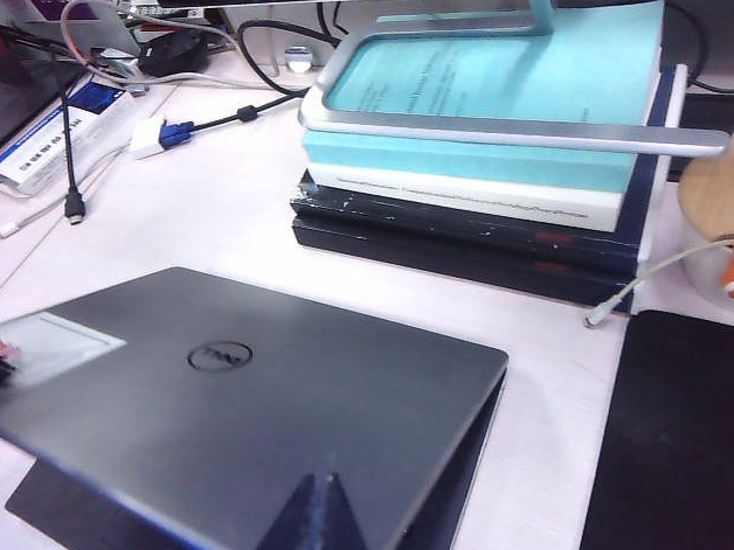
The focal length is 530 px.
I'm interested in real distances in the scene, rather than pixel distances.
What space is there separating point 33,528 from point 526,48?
1.743 feet

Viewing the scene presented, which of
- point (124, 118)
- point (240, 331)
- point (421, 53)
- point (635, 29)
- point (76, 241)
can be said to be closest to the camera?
point (240, 331)

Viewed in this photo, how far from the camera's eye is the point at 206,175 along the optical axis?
0.609 m

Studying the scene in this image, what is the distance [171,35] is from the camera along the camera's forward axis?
29.72 inches

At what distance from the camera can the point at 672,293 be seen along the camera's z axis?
1.248 ft

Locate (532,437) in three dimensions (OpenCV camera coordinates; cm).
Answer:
(10.9, 10.7, 35.0)

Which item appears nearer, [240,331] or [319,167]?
[240,331]

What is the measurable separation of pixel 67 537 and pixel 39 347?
0.148 m

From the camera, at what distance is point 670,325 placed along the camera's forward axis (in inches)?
14.43

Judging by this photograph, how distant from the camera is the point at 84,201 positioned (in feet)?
2.101

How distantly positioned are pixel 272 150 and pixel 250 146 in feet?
0.105

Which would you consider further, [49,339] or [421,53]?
[421,53]

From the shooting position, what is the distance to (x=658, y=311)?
1.229 ft

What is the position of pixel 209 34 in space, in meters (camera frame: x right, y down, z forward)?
(-0.220, -0.338, 0.753)

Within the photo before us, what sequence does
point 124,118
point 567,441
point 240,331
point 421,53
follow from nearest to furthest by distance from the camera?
point 567,441, point 240,331, point 421,53, point 124,118

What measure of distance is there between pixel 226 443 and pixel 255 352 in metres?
0.097

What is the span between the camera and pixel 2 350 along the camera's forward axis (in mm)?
331

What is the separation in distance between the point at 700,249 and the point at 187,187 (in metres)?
0.501

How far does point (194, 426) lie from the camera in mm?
268

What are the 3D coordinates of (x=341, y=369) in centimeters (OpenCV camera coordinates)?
(-1.6, 6.0, 33.4)

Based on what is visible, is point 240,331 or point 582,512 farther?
point 240,331

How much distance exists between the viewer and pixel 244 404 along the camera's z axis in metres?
0.289

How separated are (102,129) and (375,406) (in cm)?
61.2
